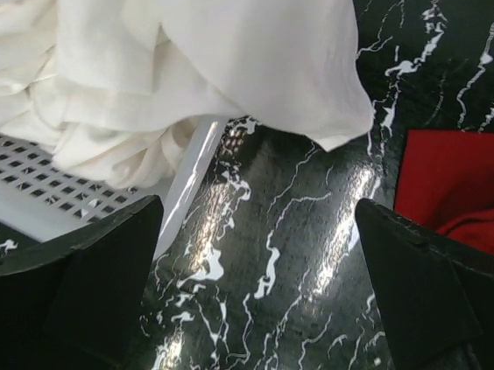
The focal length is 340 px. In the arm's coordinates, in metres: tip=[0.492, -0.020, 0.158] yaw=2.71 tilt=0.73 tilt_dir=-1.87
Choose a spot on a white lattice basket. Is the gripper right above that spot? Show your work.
White lattice basket: pixel (45, 203)
Spot straight below the gripper: (278, 163)
Offset right in the image ≈ -0.140 m
Offset up in the image ≈ -0.017 m
Image right, in the arm's axes = (cos(yaw), sin(yaw)) = (cos(2.71), sin(2.71)) = (-0.908, 0.418)
Image up, in the arm's axes = (-sin(yaw), cos(yaw)) = (-0.418, -0.908)
Move = offset right · image right + offset up · image up = -0.140 · (-0.908, 0.418) + (-0.017) · (-0.418, -0.908) = (0.134, -0.043) m
Target = tip + move = (0.492, -0.020) + (0.134, -0.043) = (0.626, -0.063) m
Length of the move = √(0.134² + (-0.043)²) = 0.141 m
Lined up (within 0.02 m)? 0.141 ≥ 0.02, so no
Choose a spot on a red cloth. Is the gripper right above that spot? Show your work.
Red cloth: pixel (470, 186)
Spot straight below the gripper: (278, 163)
Offset right in the image ≈ 0.148 m
Offset up in the image ≈ -0.012 m
Image right, in the arm's axes = (cos(yaw), sin(yaw)) = (cos(2.71), sin(2.71)) = (-0.908, 0.418)
Image up, in the arm's axes = (-sin(yaw), cos(yaw)) = (-0.418, -0.908)
Move = offset right · image right + offset up · image up = 0.148 · (-0.908, 0.418) + (-0.012) · (-0.418, -0.908) = (-0.129, 0.073) m
Target = tip + move = (0.492, -0.020) + (-0.129, 0.073) = (0.363, 0.053) m
Length of the move = √((-0.129)² + 0.073²) = 0.148 m
Lined up (within 0.02 m)? 0.148 ≥ 0.02, so no
